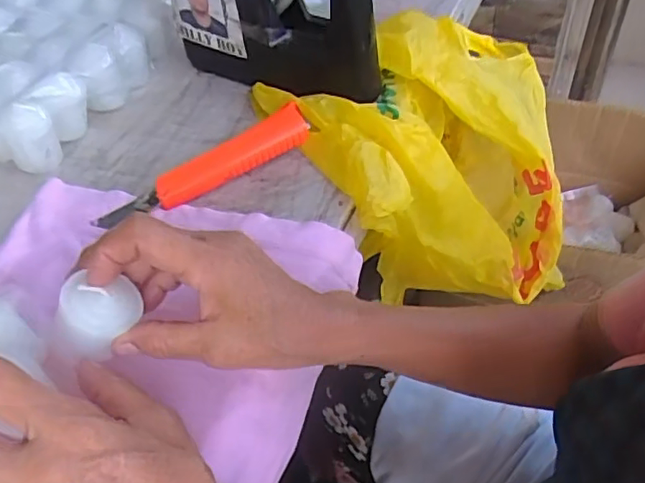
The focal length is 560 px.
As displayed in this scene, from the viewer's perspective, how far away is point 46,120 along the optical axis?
0.45 metres

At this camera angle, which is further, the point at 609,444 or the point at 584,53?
the point at 584,53

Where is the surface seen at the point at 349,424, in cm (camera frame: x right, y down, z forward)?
(2.5, 16.6, 49.7)

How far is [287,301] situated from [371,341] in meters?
0.06

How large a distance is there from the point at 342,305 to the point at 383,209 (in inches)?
4.13

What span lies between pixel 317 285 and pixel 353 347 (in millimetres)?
84

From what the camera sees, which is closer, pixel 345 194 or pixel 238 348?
pixel 238 348

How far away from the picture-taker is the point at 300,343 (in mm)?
300

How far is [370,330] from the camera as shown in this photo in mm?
318

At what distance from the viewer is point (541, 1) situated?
0.78 meters

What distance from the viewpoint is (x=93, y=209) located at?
43.6cm

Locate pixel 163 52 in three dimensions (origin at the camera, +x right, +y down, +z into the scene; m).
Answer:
(-0.143, -0.172, 0.572)

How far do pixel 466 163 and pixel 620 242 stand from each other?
34.3 cm

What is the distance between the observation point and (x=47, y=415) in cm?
24.8

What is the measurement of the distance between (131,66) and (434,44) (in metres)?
0.26

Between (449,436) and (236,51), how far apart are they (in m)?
0.37

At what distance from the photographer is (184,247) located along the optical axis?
0.28 metres

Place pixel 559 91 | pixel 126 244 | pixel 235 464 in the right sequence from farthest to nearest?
pixel 559 91 > pixel 235 464 > pixel 126 244

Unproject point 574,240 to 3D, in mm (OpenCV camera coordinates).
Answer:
(371, -3, 796)

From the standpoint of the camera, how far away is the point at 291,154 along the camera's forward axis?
0.46 metres

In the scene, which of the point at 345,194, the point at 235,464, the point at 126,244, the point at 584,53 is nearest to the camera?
the point at 126,244

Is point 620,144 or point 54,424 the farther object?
point 620,144

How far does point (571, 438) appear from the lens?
0.851 ft
